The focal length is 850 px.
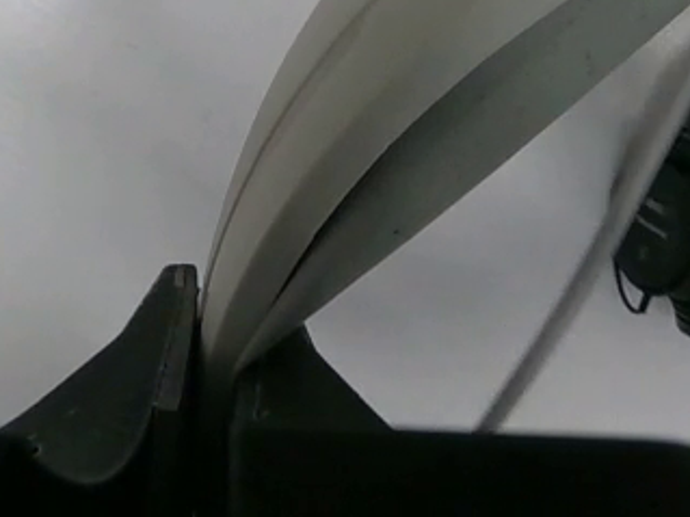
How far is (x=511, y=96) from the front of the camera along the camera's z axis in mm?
96

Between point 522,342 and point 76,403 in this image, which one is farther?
point 522,342

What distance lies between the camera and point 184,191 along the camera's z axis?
0.390m

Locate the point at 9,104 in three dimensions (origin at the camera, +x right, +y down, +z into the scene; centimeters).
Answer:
(-14.6, -6.7, 35.6)

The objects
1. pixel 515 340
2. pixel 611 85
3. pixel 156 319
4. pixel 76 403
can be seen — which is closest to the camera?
pixel 76 403

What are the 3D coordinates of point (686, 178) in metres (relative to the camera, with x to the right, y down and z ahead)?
(0.155, -0.037, 0.401)

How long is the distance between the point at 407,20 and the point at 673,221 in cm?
35.6

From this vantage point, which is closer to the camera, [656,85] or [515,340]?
[656,85]

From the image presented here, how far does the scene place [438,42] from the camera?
0.274ft

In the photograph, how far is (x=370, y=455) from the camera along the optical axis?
1.37 inches

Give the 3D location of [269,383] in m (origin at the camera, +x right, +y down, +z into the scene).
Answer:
(-0.008, 0.013, 0.092)

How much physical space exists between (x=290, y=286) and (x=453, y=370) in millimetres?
374

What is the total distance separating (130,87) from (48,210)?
6.8cm

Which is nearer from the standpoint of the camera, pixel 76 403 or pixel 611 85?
pixel 76 403

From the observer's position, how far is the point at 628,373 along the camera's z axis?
0.493 meters

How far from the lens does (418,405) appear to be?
46.3cm

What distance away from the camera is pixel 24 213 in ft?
1.225

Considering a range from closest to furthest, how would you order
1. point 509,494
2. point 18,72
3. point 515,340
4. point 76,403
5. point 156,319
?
point 509,494 < point 76,403 < point 156,319 < point 18,72 < point 515,340

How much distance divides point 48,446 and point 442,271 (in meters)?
0.376

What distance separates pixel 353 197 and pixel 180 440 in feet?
0.103

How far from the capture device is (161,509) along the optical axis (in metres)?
0.074

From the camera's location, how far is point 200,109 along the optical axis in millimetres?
379

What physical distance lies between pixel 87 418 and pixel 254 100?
31.7cm
